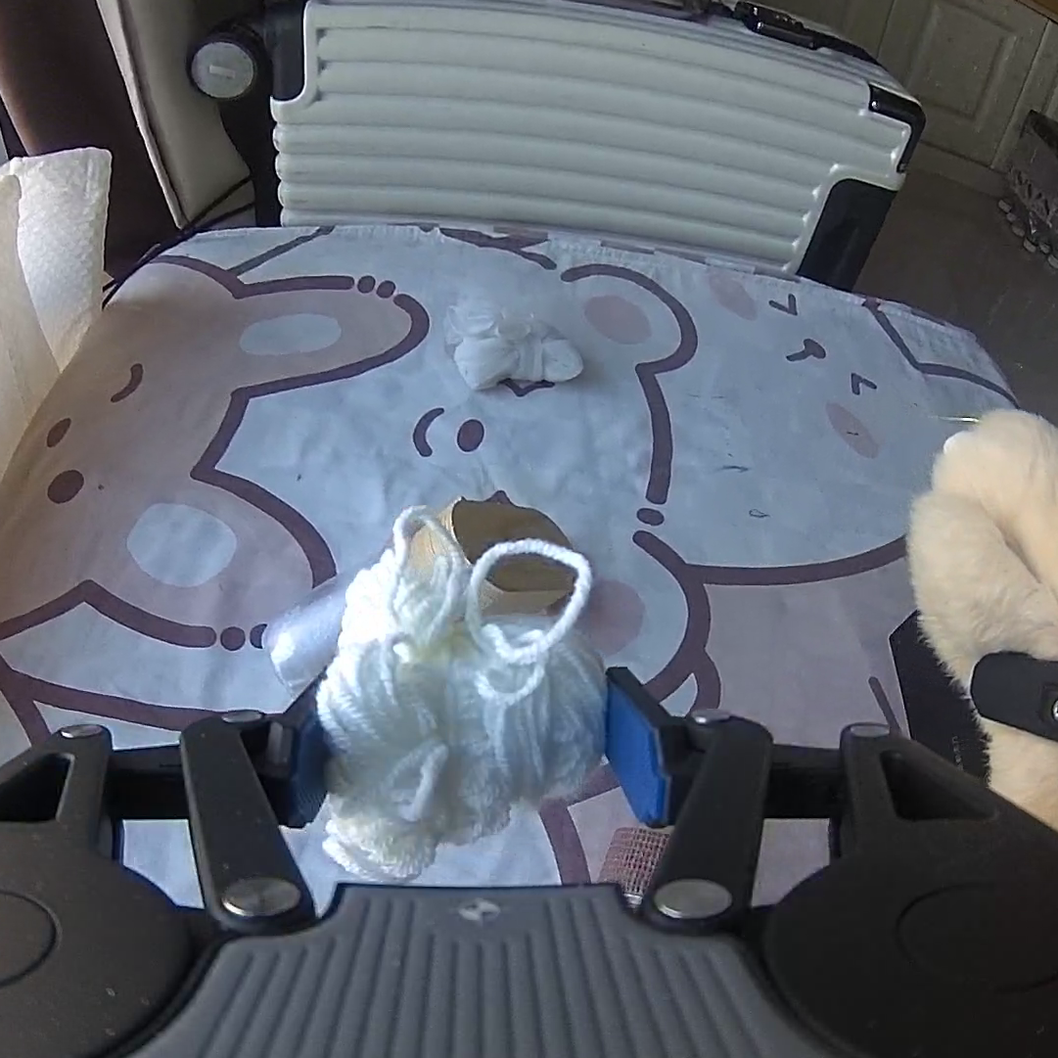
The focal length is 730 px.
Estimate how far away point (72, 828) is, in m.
0.068
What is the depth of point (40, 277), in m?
0.399
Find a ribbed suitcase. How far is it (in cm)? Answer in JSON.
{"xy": [432, 89], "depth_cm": 43.5}
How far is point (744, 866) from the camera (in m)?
0.064
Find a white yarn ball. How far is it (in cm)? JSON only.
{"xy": [454, 716], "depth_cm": 12.2}
